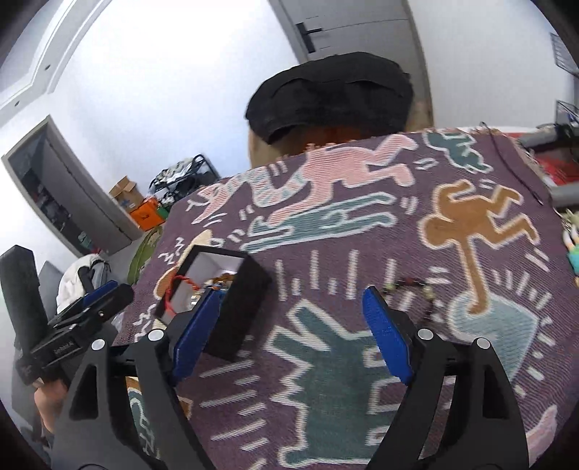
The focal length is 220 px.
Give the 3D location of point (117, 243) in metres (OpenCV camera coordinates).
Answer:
(-2.411, 0.164, 2.416)

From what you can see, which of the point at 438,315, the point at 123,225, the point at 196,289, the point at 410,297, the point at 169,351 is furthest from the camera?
the point at 123,225

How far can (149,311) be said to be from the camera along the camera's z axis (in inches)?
12.61

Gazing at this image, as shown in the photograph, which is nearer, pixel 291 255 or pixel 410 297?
pixel 410 297

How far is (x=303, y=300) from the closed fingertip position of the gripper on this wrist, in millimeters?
117

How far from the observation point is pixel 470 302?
155mm

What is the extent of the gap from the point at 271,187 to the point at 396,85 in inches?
16.43

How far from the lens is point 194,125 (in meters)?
1.559

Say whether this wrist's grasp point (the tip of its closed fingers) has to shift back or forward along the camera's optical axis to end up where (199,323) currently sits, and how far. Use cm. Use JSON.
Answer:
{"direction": "back", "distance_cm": 3.9}

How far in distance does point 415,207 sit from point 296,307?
19.6 centimetres

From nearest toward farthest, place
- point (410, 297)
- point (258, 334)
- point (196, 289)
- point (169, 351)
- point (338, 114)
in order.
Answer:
point (169, 351)
point (410, 297)
point (258, 334)
point (196, 289)
point (338, 114)

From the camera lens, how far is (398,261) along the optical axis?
22.2 cm

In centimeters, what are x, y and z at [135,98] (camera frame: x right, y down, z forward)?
(-132.4, -113.6, 130.0)

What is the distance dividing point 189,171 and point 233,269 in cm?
167.8

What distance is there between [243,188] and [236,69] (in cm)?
133.7

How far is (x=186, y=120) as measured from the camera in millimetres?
1518

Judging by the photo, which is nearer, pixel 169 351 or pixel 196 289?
pixel 169 351

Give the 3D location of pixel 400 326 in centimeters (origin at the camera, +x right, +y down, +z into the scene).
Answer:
(4.6, 4.0, 7.9)

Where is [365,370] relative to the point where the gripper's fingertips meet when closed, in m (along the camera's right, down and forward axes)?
(0.066, 0.088, 0.034)

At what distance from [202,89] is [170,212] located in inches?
53.37

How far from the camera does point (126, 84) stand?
1.179 metres

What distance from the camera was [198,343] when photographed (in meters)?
0.085

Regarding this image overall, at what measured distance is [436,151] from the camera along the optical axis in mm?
299

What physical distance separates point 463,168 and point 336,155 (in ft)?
0.739

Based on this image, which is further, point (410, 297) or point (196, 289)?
point (196, 289)

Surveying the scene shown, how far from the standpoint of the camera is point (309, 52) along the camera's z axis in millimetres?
1111

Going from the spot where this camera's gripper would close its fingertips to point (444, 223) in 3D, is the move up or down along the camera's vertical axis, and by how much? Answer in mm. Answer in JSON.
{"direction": "up", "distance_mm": 46}
